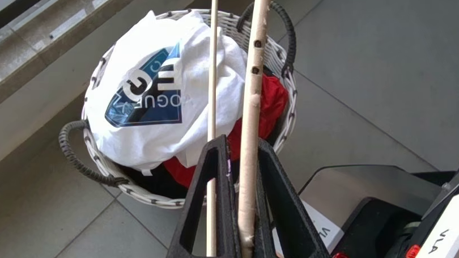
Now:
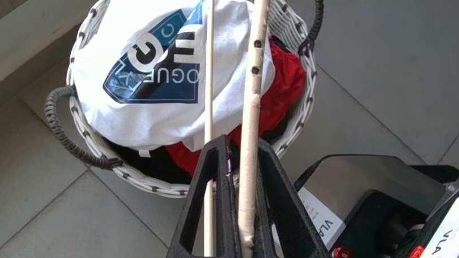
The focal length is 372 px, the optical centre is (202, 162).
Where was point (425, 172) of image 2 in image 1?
[426, 178]
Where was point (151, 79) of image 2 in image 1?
[139, 105]
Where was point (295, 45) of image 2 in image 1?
[279, 69]
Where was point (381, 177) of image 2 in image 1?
[378, 185]
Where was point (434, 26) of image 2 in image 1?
[443, 44]
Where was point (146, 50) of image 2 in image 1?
[138, 84]
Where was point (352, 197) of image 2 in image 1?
[349, 205]
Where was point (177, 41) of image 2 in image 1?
[159, 73]
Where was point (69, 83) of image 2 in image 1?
[83, 118]
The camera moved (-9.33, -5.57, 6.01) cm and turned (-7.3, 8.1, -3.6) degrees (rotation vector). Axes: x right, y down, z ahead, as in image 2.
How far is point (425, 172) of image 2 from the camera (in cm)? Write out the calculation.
Same point in image 1: (426, 178)
Lens distortion: small
Without the rotation = (426, 178) rotated by (7.3, -8.1, 3.6) degrees = (360, 143)
Parallax in x = 360 - 425 = -65 px
Pixels from centre = 360 - 202 = 158 px
Depth = (focal length × move right - pixels from centre × move ahead) / parallax = (372 × (-9.33) - 158 × 6.01) / (-65) = (-3470.76 - 949.58) / (-65) = -4420.34 / (-65) = 68.0 cm
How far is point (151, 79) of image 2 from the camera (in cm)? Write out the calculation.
Same point in image 1: (139, 105)
Lens distortion: small
Without the rotation = (139, 105) rotated by (7.3, -8.1, 3.6) degrees = (86, 46)
Parallax in x = 86 - 151 = -65 px
Pixels from centre = 86 - 202 = -116 px
Depth = (focal length × move right - pixels from centre × move ahead) / parallax = (372 × (-9.33) - (-116) × 6.01) / (-65) = (-3470.76 - (-697.16)) / (-65) = -2773.6 / (-65) = 42.7 cm
